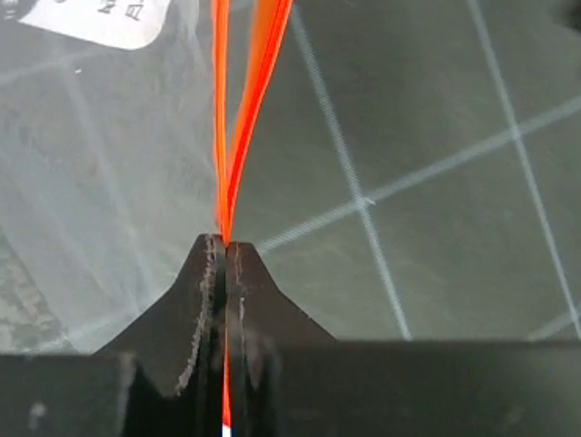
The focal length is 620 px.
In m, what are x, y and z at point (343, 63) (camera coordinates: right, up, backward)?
(0.025, 0.075, -0.297)

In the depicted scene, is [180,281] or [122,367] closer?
[122,367]

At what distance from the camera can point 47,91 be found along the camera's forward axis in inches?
9.51

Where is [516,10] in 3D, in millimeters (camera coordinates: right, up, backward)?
(123, 114, -340)

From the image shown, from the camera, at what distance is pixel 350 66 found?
0.979 ft

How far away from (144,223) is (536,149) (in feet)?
0.719

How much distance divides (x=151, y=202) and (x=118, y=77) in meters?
0.055

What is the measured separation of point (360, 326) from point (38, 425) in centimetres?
27.8

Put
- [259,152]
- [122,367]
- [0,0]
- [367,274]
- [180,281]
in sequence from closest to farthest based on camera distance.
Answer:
1. [122,367]
2. [180,281]
3. [0,0]
4. [259,152]
5. [367,274]

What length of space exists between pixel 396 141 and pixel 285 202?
6.8cm

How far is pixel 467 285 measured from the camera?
0.328 metres

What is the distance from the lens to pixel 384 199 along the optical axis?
307 millimetres

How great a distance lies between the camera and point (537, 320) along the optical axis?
0.348 metres

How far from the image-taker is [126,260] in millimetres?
256

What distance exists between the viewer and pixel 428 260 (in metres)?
0.318

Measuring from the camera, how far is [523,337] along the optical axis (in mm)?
345

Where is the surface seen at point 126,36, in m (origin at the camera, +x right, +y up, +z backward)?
(-0.070, 0.078, -0.254)

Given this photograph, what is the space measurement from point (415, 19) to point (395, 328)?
15.6 cm

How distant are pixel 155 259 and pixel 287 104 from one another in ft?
0.306

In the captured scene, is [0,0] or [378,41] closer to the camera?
[0,0]

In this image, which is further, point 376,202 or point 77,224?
point 376,202

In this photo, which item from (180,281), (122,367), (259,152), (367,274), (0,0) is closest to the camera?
(122,367)

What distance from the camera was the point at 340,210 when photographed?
0.976 feet
